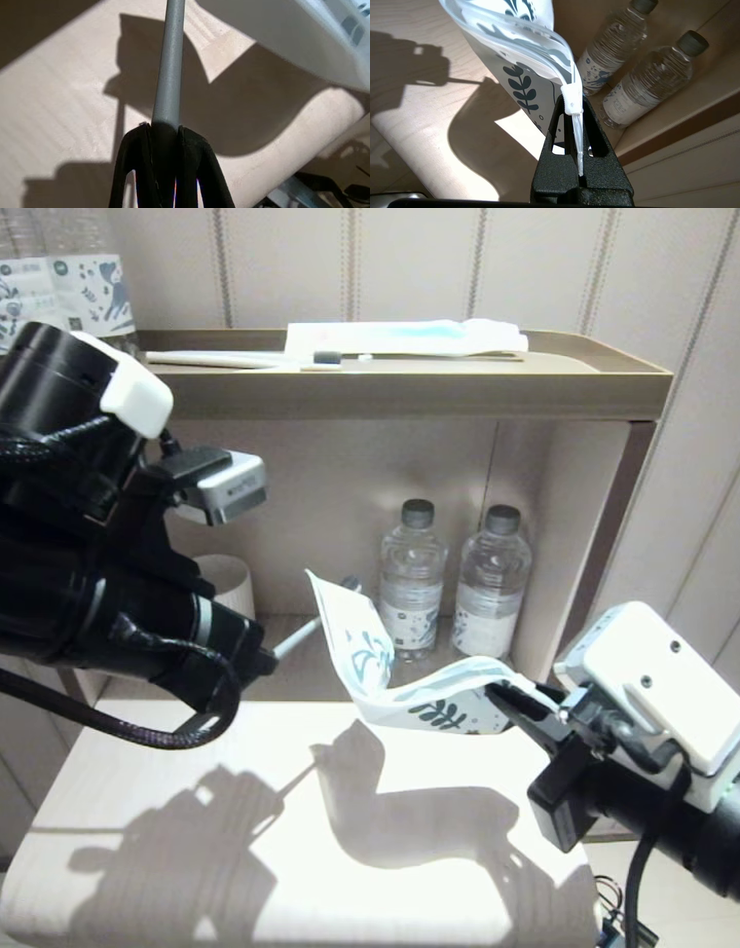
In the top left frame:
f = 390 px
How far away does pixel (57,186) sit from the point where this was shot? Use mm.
about 271 mm
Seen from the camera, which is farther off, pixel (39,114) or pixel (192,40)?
pixel (192,40)
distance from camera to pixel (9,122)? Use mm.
about 271 mm
